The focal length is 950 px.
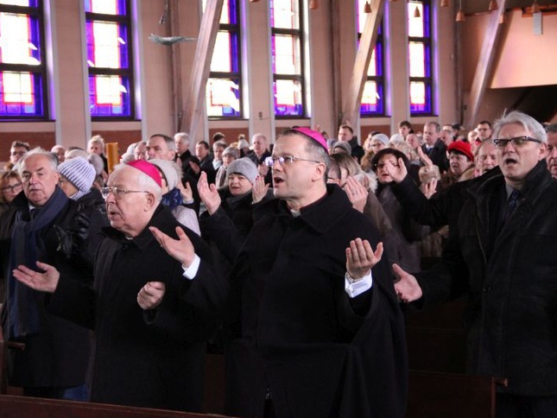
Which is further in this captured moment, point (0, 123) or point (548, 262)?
point (0, 123)

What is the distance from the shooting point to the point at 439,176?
809cm

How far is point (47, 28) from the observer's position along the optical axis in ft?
47.9

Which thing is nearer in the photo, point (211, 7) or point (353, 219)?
point (353, 219)

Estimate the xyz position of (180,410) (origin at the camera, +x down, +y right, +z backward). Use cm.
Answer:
(77, -37, -366)

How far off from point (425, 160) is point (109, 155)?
3.81 m

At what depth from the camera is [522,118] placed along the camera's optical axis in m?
3.70

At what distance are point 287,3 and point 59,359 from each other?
47.5ft

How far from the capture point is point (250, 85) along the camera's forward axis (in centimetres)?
1750

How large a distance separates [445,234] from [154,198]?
4296 mm

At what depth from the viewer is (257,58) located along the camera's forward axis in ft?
57.8

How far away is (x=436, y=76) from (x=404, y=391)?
1903 centimetres

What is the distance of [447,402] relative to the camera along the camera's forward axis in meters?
3.85

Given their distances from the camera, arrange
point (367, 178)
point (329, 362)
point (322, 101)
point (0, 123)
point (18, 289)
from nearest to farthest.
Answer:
1. point (329, 362)
2. point (18, 289)
3. point (367, 178)
4. point (0, 123)
5. point (322, 101)

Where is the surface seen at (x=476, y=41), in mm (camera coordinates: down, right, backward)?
(-3865, 4550, -21832)

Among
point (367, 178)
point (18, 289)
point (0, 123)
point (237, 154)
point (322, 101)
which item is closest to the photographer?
point (18, 289)

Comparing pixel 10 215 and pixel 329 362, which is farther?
pixel 10 215

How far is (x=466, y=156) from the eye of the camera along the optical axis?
811 centimetres

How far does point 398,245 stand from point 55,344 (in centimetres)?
245

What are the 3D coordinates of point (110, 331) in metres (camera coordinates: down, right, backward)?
(0.47, -0.65, -3.67)

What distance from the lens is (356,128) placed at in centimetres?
1932

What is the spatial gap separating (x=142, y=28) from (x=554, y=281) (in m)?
13.0

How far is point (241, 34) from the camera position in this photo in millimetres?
17427
